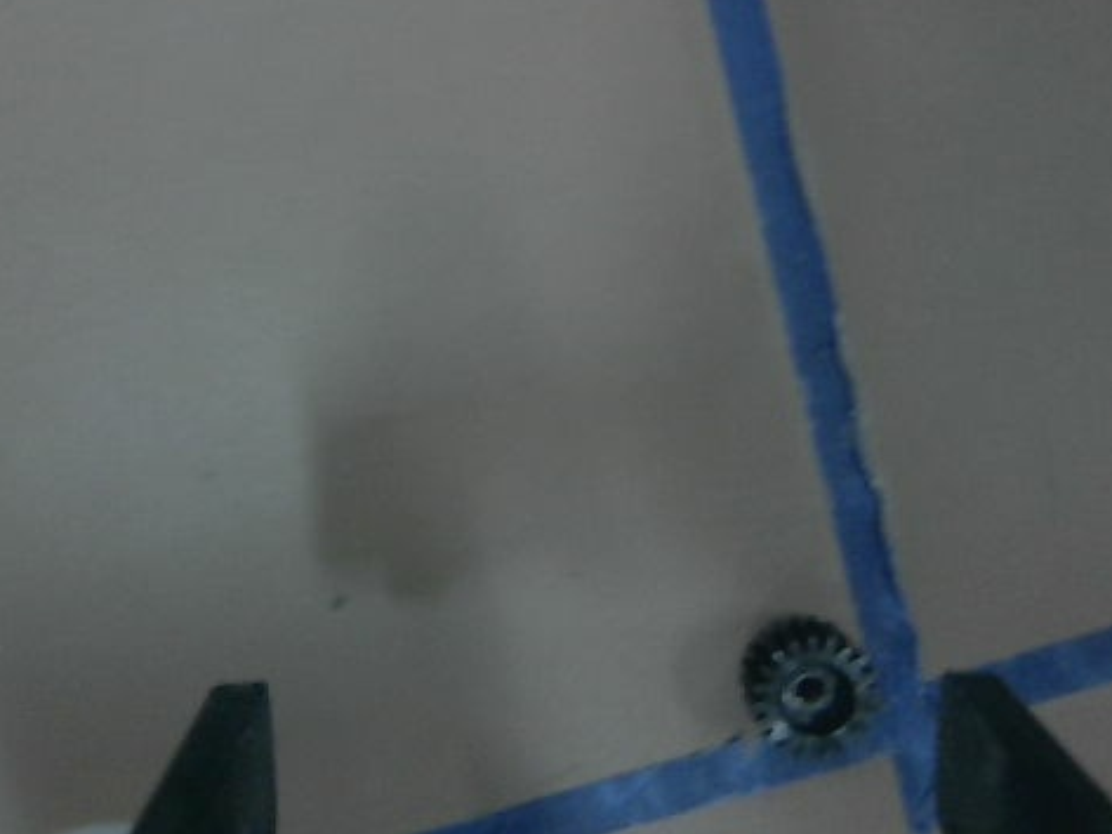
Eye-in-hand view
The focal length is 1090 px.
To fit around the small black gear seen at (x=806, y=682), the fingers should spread 1.0 in.
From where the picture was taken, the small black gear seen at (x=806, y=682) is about 7.6 in away.
